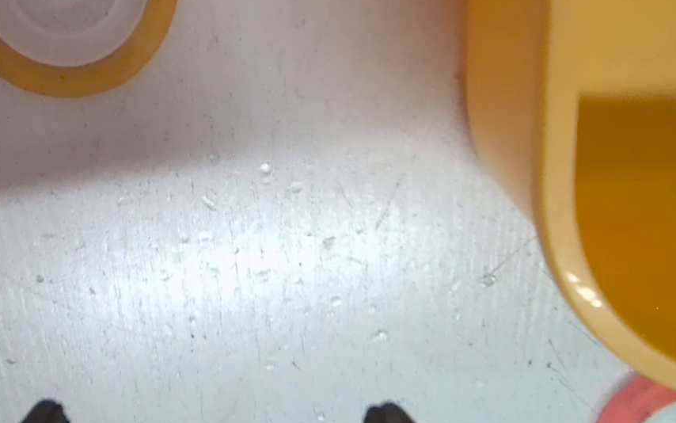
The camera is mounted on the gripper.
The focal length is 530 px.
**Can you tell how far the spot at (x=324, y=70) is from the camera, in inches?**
Estimated at 5.7 inches.

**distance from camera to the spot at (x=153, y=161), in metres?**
Approximately 0.134 metres.

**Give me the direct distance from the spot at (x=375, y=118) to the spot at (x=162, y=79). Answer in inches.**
Close to 2.4 inches.

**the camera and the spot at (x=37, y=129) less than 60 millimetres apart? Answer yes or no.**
no

